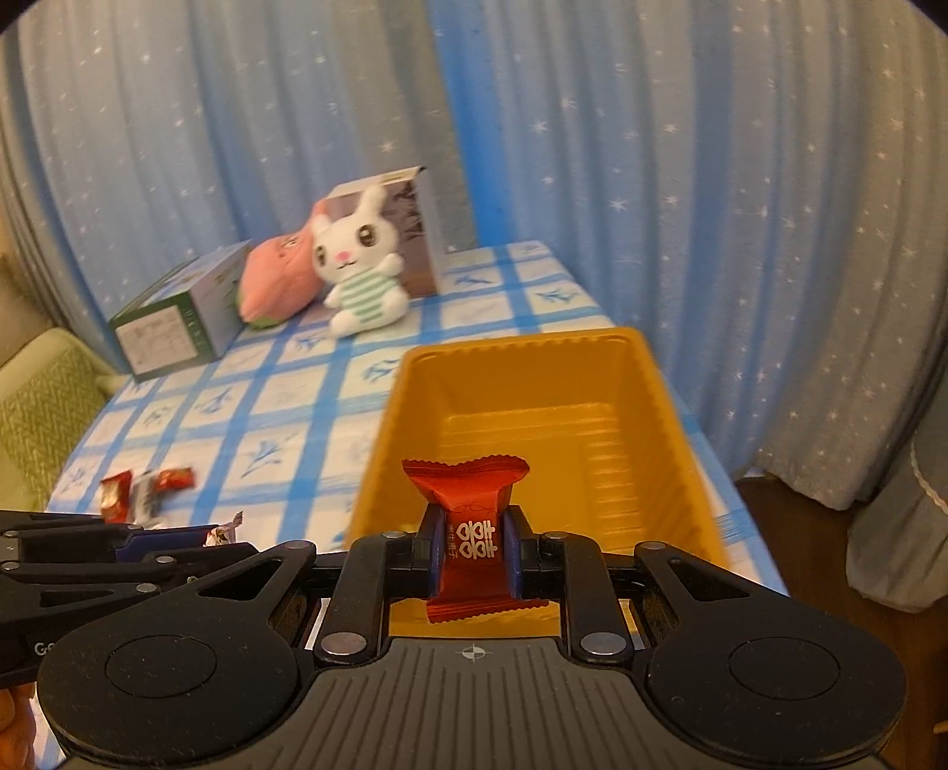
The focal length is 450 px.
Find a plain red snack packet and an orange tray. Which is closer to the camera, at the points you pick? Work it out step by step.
Plain red snack packet: at (472, 493), depth ≈ 14.4 cm
Orange tray: at (580, 404), depth ≈ 41.0 cm
Compare the depths: 14.4 < 41.0
Answer: plain red snack packet
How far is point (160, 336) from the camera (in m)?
0.59
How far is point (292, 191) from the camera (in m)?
0.80
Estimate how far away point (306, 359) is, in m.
0.57
